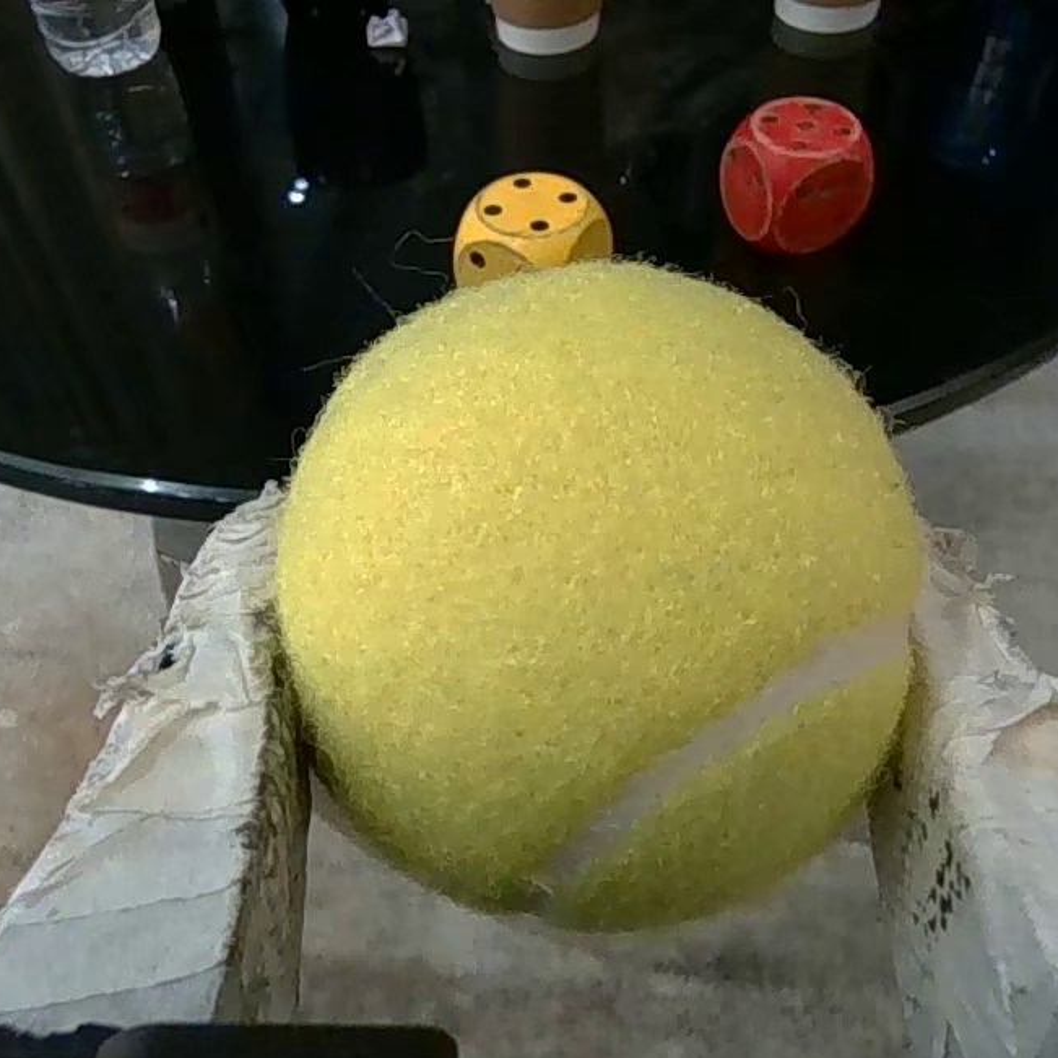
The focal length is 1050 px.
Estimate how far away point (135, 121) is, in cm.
57.4
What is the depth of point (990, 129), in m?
0.524
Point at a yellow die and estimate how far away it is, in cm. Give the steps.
Position in the image: (532, 225)
Opposite edges: (456, 237), (599, 207)
Size in pixels = √((599 − 456)² + (237 − 207)²) = 146 px
Physical size ≈ 5.8 cm
Depth = focal length × physical size / size in pixels = 1050 × 5.8 / 146 = 41.7 cm
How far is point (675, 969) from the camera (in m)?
0.707
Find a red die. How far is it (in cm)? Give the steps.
Position in the image: (800, 160)
Opposite edges: (797, 96), (797, 254)
Size in pixels = 254 − 96 = 158 px
Physical size ≈ 6.6 cm
Depth = focal length × physical size / size in pixels = 1050 × 6.6 / 158 = 43.9 cm
